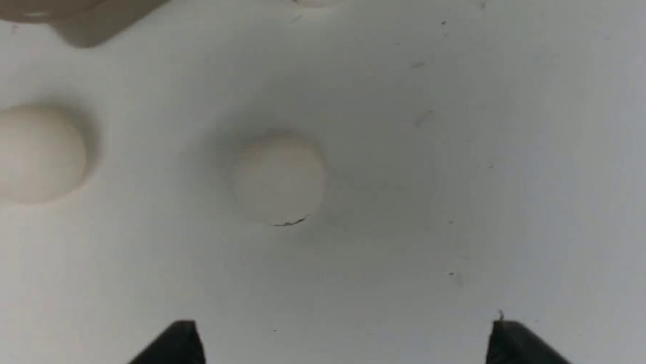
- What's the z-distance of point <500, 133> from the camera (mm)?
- 343 mm
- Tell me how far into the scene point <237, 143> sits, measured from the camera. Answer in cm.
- 31.2 cm
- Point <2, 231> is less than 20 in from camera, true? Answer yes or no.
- Yes
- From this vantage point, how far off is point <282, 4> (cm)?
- 34.6 cm
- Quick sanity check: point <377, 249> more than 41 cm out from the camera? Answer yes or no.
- No
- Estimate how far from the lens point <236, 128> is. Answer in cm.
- 31.5 cm
